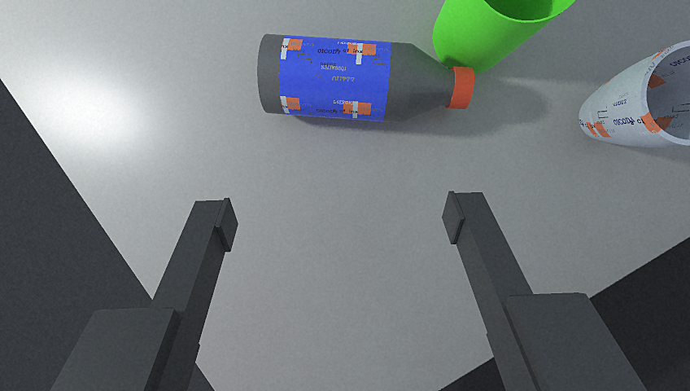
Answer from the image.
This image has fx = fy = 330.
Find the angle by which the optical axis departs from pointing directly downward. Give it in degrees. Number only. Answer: 4
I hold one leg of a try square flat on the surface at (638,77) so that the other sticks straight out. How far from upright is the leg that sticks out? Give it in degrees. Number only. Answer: 89
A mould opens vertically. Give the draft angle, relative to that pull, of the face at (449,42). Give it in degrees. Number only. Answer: 1
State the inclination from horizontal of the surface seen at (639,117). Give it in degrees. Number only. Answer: 89
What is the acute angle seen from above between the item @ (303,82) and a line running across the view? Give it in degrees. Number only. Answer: 5
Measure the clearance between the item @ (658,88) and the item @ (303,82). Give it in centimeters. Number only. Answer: 9
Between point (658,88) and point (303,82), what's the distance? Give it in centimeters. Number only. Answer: 26
